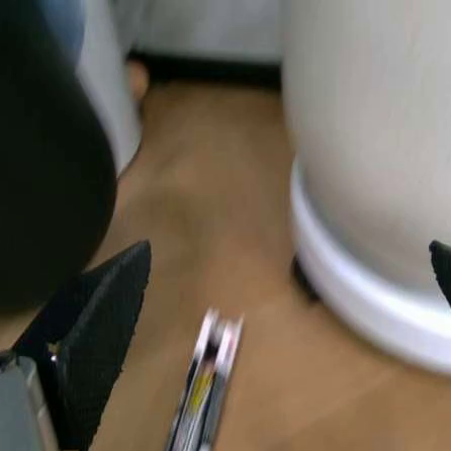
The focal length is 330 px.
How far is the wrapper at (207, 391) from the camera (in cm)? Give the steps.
Actual size: about 5.2 cm
Edge pixels: (186, 385), (225, 396)
Size in the image = sqrt((225 - 186)^2 + (396 - 385)^2) = 41 px
Distance = focal length * actual size / size in the image = 330 * 5.2 / 41 = 41.9 cm
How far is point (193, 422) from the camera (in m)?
0.381
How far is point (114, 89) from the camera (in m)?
0.653
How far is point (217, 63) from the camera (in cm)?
90.6
